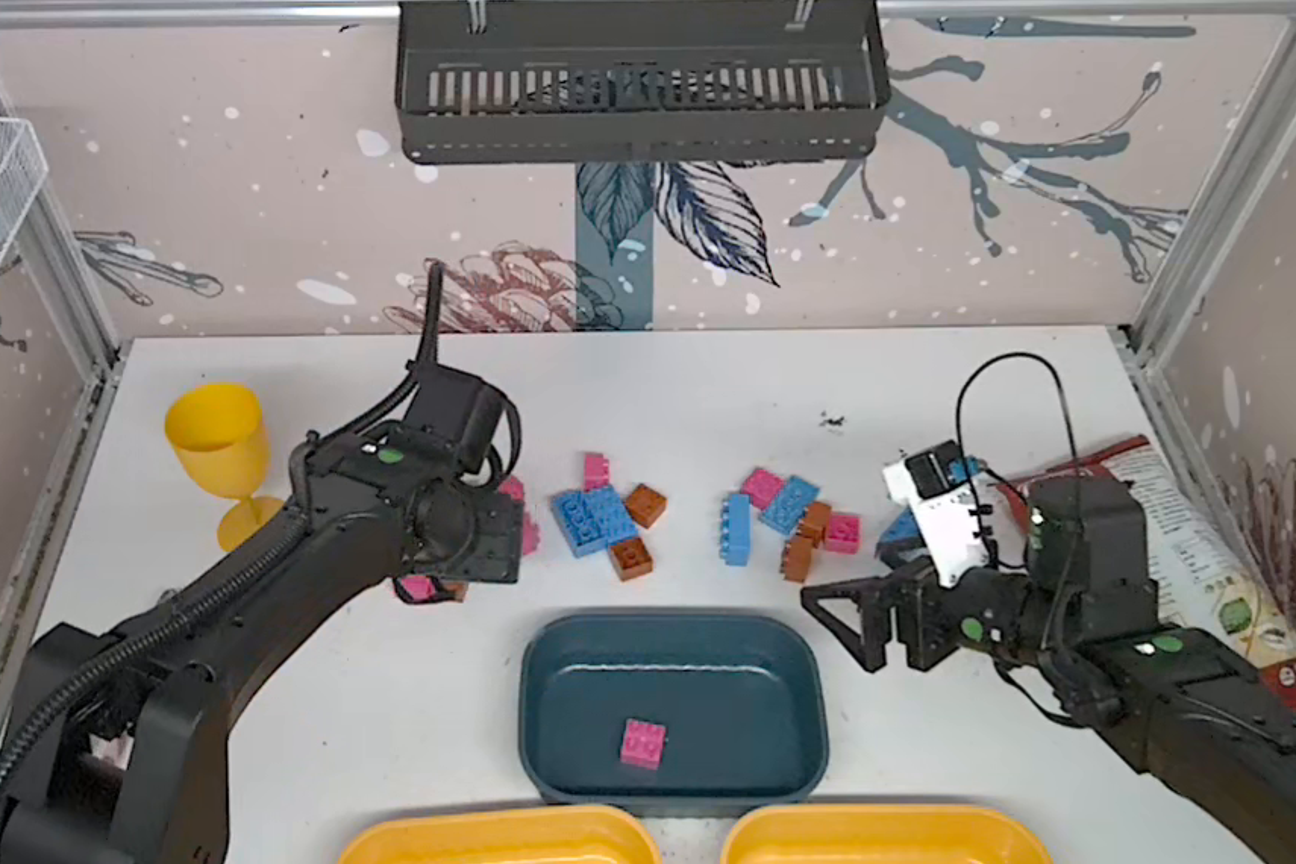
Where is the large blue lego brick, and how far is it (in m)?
(593, 519), 1.072 m
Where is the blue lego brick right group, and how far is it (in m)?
(795, 494), 1.106 m
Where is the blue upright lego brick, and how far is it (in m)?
(737, 526), 1.062 m
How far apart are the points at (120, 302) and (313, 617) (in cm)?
79.1
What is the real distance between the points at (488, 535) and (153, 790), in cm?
39.2
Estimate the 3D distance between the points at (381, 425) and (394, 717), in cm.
33.0
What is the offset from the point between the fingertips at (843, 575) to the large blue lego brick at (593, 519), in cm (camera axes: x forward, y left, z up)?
22.8, 18.7, 2.6
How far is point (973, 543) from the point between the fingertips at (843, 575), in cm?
12.0
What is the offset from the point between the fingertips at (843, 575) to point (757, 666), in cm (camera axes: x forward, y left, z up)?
13.2, 4.4, -9.7
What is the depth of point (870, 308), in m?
1.283
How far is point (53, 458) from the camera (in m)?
1.219
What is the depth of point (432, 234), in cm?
120.0
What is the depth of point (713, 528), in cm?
108.3
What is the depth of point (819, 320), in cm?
128.3
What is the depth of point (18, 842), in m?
0.491
